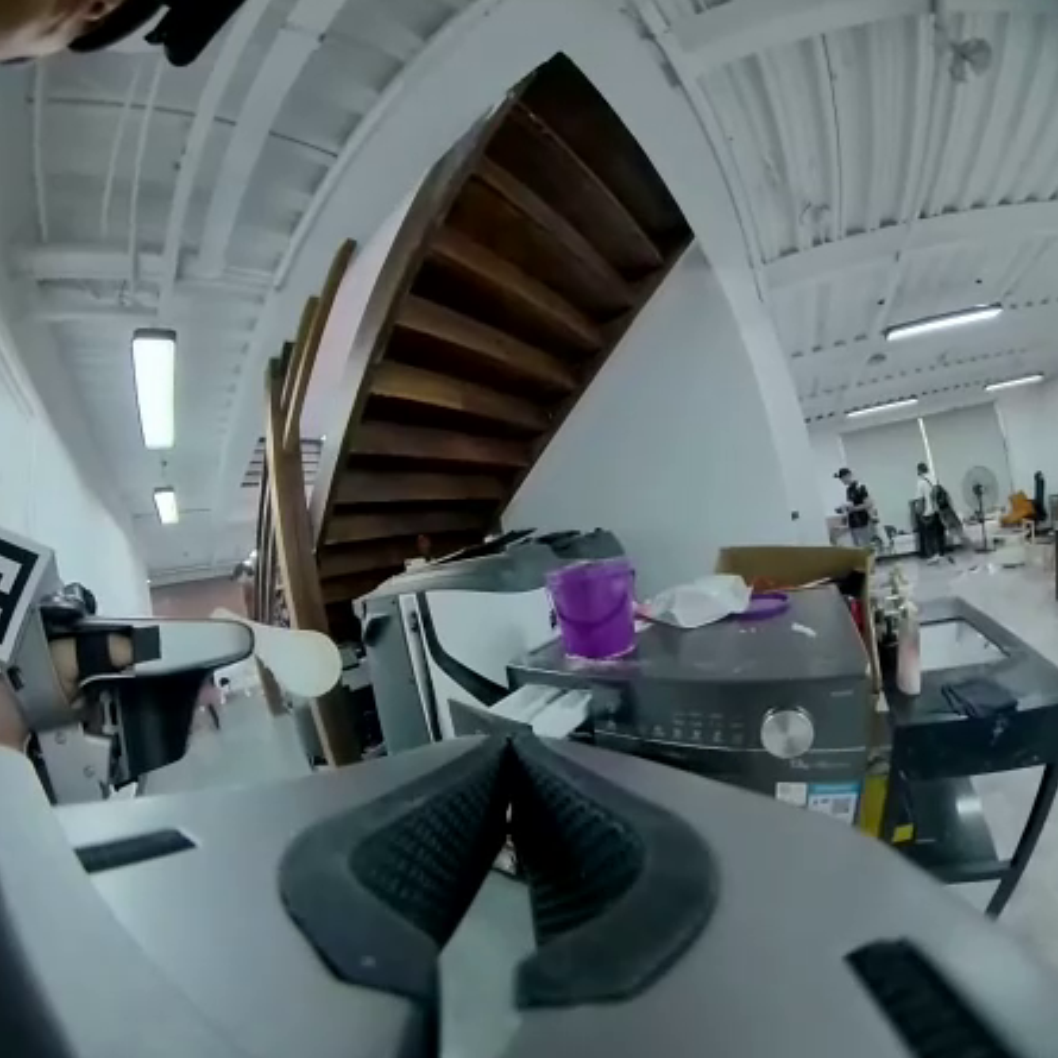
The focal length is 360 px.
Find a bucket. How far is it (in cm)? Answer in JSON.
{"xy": [590, 593], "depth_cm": 61.1}
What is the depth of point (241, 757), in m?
2.149
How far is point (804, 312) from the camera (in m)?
2.102
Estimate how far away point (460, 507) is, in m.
2.358
